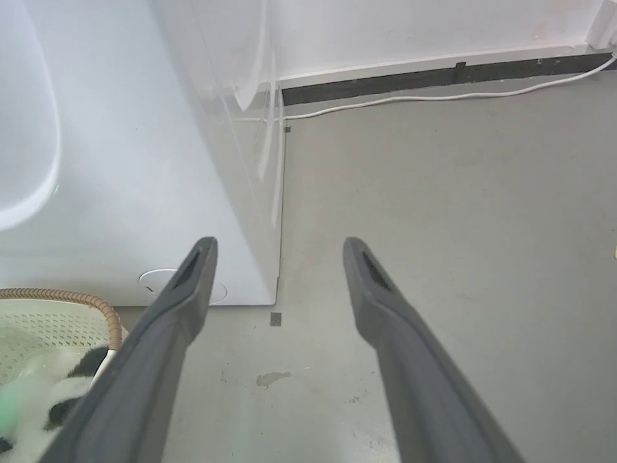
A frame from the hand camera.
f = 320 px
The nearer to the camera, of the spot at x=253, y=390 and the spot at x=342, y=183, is the spot at x=253, y=390.
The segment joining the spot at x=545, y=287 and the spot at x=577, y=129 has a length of 0.344 m.
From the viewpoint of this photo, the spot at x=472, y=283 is 0.486 m away.
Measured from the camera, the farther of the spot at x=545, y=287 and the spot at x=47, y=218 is the spot at x=545, y=287.
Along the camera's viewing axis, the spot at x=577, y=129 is 0.630 m out.
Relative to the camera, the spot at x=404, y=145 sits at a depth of 0.646 m.
